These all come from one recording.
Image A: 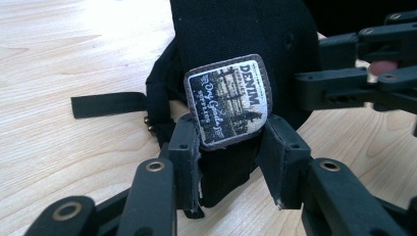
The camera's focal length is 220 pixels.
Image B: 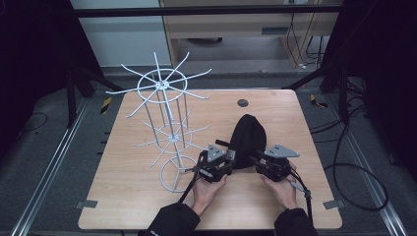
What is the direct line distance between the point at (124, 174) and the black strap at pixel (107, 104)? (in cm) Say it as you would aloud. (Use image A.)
seven centimetres
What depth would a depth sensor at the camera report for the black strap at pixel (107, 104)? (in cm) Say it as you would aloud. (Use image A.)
eighteen centimetres
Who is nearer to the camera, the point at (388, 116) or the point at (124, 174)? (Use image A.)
the point at (124, 174)
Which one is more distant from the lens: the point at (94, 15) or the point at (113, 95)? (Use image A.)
the point at (94, 15)
